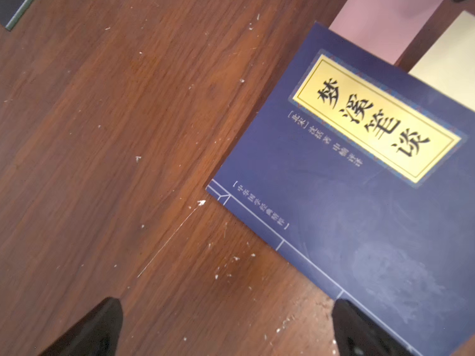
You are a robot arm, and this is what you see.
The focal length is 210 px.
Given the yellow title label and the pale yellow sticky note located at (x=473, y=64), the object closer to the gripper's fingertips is the yellow title label.
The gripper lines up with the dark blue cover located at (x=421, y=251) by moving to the right.
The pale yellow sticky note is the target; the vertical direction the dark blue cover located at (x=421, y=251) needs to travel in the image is up.
